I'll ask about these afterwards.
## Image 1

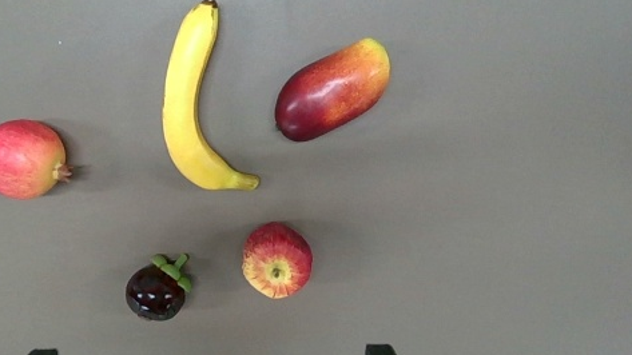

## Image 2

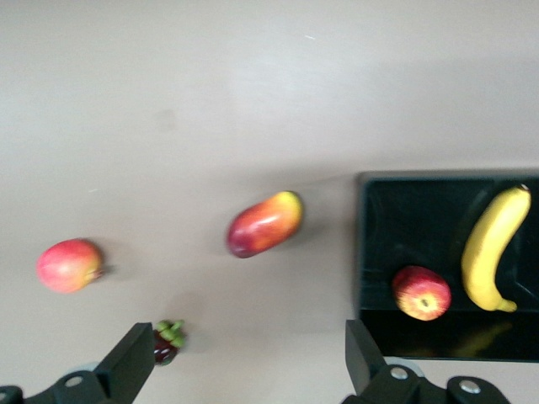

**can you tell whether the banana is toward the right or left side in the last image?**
Right

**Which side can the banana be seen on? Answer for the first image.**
Left

